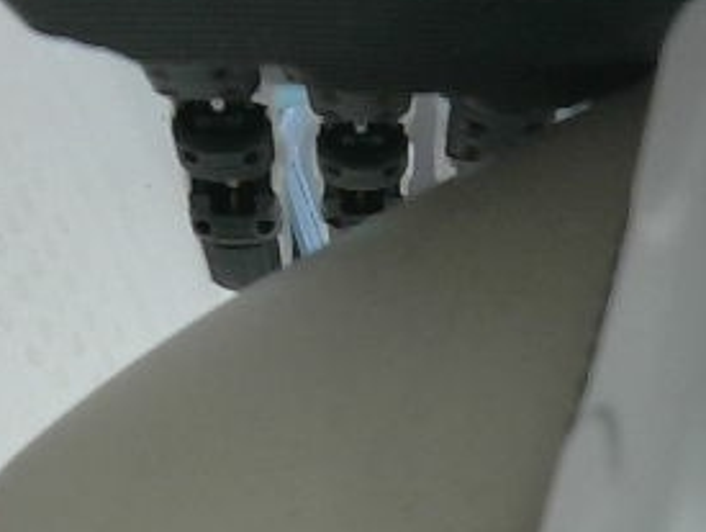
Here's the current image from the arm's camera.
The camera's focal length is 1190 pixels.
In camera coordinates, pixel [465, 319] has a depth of 10.7 centimetres.
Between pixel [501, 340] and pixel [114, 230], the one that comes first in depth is pixel [501, 340].
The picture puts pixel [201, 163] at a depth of 16.9 centimetres.
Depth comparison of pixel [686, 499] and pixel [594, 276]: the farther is pixel [594, 276].
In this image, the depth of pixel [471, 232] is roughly 11.0 centimetres.
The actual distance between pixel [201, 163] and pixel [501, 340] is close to 7.5 centimetres.
